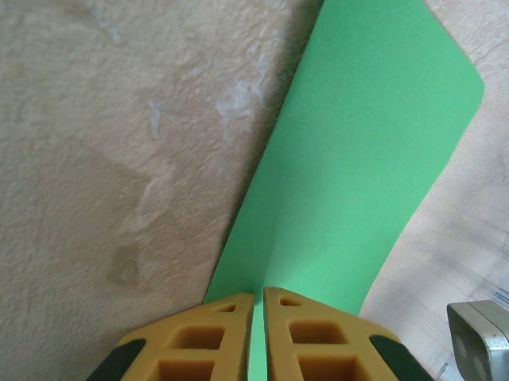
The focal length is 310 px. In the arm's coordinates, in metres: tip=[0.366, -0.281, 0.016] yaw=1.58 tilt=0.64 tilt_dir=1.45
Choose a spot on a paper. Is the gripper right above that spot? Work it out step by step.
Paper: pixel (358, 159)
Spot straight below the gripper: (253, 300)
Error right in the image ~ 0.036 m
Error up in the image ~ 0.039 m
Image right, in the arm's axes = (cos(yaw), sin(yaw)) = (cos(1.58), sin(1.58)) = (-0.009, 1.000)
Image up, in the arm's axes = (-sin(yaw), cos(yaw)) = (-1.000, -0.009)
Move = error right * image right + error up * image up = 0.036 * (-0.009, 1.000) + 0.039 * (-1.000, -0.009) = (-0.039, 0.036) m
New position = tip + move = (0.366, -0.281) + (-0.039, 0.036) = (0.327, -0.245) m
Length of the move = sqrt((-0.039)**2 + 0.036**2) = 0.053 m
Lined up (within 0.02 m)? 0.053 >= 0.02, so no
